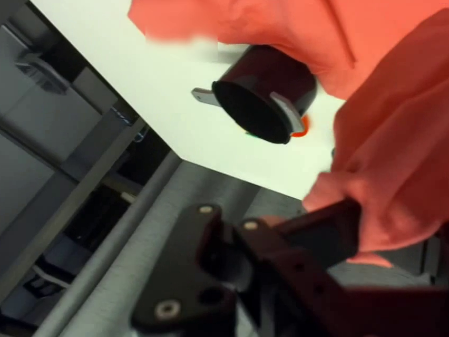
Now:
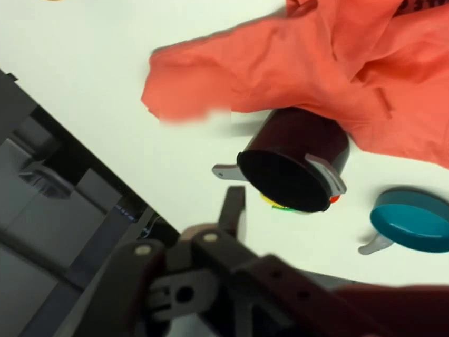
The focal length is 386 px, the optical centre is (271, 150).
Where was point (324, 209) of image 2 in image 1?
[285, 142]
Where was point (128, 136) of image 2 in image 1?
[118, 46]
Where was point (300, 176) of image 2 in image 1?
[267, 110]
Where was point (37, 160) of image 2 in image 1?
[34, 52]
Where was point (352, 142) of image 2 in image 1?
[319, 85]
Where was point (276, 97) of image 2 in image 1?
[253, 34]
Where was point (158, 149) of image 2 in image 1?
[146, 63]
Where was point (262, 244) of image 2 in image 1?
[239, 164]
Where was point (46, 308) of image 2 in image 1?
[42, 194]
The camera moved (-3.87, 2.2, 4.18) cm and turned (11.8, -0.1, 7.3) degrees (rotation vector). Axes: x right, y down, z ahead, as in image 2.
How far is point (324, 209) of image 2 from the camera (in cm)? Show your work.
Same point in image 1: (285, 142)
Lens distortion: small
Corrected for the turn = (285, 142) rotated by (-11.8, 0.1, -7.3) degrees = (290, 220)
Shift in x = 290 − 324 = -34 px
Pixels from centre = 290 − 271 = 19 px
Depth = (focal length × move right − pixels from centre × move ahead) ÷ shift = (386 × (-3.87) − 19 × 4.18) ÷ (-34) = (-1493.82 − 79.42) ÷ (-34) = -1573.24 ÷ (-34) = 46.3 cm
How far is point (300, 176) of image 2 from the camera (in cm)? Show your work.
Same point in image 1: (267, 110)
Lens distortion: small
Corrected for the turn = (267, 110) rotated by (-11.8, 0.1, -7.3) degrees = (268, 190)
Shift in x = 268 − 300 = -32 px
Pixels from centre = 268 − 271 = -3 px
Depth = (focal length × move right − pixels from centre × move ahead) ÷ shift = (386 × (-3.87) − (-3) × 4.18) ÷ (-32) = (-1493.82 − (-12.54)) ÷ (-32) = -1481.28 ÷ (-32) = 46.3 cm
